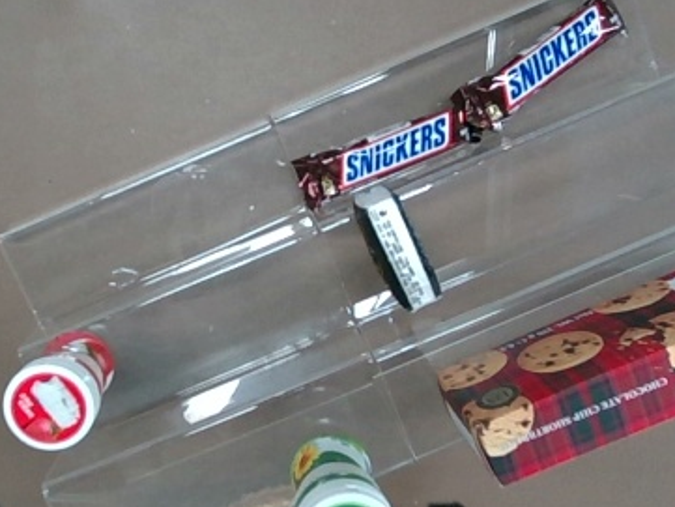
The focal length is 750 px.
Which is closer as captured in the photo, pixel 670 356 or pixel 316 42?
pixel 670 356

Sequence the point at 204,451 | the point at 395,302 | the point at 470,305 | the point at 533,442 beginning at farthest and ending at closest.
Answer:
the point at 470,305, the point at 395,302, the point at 204,451, the point at 533,442

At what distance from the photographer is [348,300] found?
23.27 inches

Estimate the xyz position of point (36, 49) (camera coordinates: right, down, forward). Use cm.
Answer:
(-22.4, -15.2, 53.7)

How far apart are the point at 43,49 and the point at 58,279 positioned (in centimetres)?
17.4

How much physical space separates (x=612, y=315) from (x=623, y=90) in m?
0.223

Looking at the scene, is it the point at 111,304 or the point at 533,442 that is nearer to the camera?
the point at 533,442

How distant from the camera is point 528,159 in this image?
58.8 cm

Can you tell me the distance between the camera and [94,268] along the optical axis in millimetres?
561

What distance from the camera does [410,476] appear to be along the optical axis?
2.051 feet

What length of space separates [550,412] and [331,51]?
31.5 cm

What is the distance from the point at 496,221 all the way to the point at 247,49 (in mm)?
235

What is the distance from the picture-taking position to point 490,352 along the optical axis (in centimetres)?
48.1

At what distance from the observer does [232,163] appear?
561 mm

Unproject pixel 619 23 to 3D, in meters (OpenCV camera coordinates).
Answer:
(0.193, -0.158, 0.534)

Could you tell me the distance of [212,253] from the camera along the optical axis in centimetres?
56.7

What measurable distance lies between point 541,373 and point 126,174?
1.083ft

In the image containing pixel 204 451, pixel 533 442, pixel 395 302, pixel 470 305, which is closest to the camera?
pixel 533 442

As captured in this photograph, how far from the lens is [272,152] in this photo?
56.5cm

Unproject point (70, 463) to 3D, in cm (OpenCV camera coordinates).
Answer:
(-18.9, 14.8, 51.0)

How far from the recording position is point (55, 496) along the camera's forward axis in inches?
17.87

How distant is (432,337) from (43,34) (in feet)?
1.205

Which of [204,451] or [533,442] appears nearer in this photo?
[533,442]
